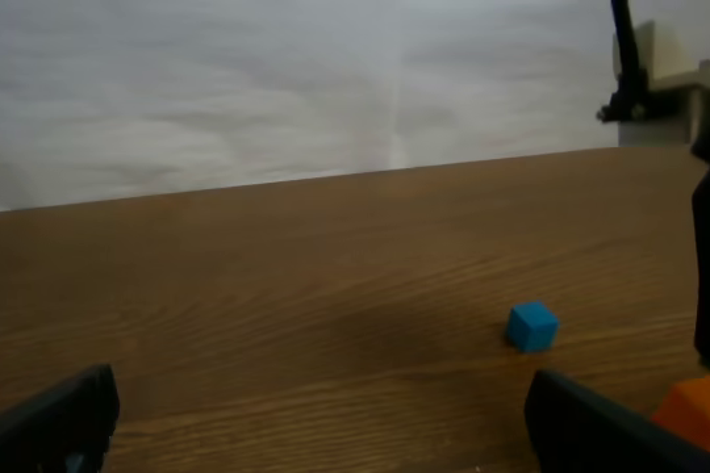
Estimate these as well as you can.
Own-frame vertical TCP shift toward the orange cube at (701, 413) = down
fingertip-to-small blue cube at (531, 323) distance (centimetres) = 28.5
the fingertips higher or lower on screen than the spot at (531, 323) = lower
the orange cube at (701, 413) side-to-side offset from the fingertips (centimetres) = right by 19.2
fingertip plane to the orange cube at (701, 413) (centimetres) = 9.6
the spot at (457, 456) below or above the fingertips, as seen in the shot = below
